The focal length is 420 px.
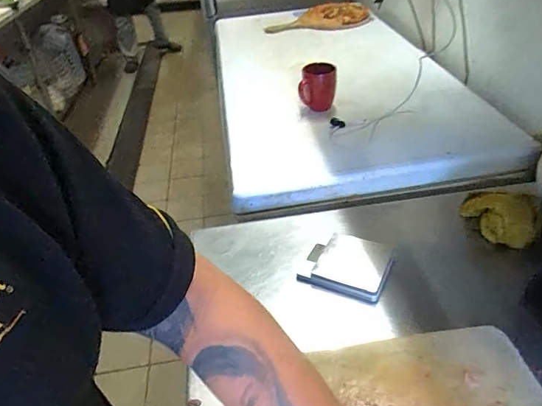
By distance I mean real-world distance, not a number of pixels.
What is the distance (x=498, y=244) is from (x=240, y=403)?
0.498 meters

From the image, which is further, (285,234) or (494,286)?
(285,234)

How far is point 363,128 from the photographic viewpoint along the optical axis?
0.912m

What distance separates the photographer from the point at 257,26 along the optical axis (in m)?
1.787

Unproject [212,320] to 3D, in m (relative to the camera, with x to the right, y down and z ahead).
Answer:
(-0.047, 0.094, 0.338)

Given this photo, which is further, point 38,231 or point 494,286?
point 494,286

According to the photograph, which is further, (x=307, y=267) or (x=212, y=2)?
(x=212, y=2)

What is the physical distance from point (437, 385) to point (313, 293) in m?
0.212

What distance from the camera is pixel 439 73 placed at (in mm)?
1177

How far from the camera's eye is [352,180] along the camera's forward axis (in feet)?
2.730

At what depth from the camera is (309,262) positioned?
64.6 centimetres

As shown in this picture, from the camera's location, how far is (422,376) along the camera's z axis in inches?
18.79

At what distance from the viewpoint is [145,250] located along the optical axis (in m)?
0.296

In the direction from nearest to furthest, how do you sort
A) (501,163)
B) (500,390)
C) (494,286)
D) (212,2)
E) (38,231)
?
(38,231) < (500,390) < (494,286) < (501,163) < (212,2)

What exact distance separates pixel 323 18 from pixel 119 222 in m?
1.593

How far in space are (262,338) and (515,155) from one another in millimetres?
734

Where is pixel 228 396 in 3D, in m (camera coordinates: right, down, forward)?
(-0.035, 0.159, 0.346)

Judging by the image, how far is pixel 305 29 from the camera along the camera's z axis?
1.593m

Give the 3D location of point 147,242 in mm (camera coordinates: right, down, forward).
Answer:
(-87, 28, 299)

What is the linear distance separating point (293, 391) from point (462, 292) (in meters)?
0.358

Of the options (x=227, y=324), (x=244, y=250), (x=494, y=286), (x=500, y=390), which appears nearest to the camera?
(x=227, y=324)

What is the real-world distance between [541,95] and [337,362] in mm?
1125

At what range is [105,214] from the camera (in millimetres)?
267
